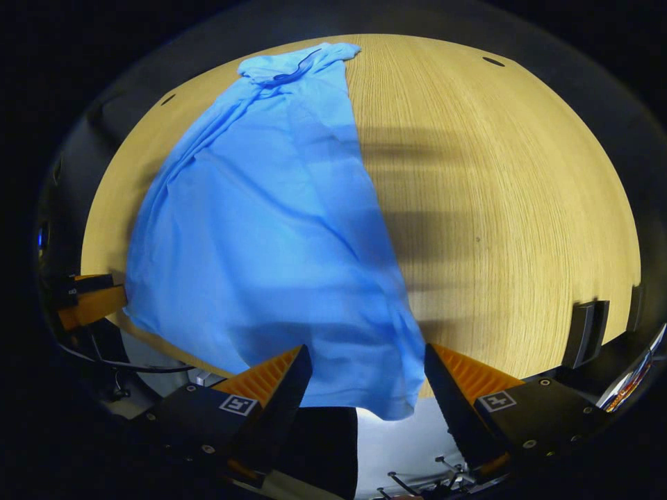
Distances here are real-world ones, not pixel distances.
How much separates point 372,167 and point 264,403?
18.7 cm

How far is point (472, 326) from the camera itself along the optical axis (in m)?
0.125

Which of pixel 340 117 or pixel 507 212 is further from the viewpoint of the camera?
pixel 340 117

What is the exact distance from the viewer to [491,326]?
12.2 centimetres

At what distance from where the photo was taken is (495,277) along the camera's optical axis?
0.129 meters

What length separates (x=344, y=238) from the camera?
0.475ft

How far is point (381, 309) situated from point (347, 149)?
13.9 cm

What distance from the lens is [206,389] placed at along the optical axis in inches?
2.80

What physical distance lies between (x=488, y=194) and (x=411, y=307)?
0.119 meters

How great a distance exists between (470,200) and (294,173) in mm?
139

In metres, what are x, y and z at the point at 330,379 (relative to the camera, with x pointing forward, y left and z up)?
(0.134, 0.005, -0.104)

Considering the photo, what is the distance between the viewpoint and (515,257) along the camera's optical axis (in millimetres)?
128

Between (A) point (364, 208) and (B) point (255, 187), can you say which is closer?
(A) point (364, 208)

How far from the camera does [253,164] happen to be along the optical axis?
0.173 meters

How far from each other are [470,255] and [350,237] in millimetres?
86

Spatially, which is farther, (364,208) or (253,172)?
(253,172)

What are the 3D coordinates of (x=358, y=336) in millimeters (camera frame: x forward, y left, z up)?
(135, -15, -64)

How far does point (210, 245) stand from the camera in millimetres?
165

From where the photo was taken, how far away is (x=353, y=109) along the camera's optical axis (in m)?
0.182

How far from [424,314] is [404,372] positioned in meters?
0.050

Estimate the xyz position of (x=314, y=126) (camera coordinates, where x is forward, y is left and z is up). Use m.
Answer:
(0.169, 0.021, 0.123)
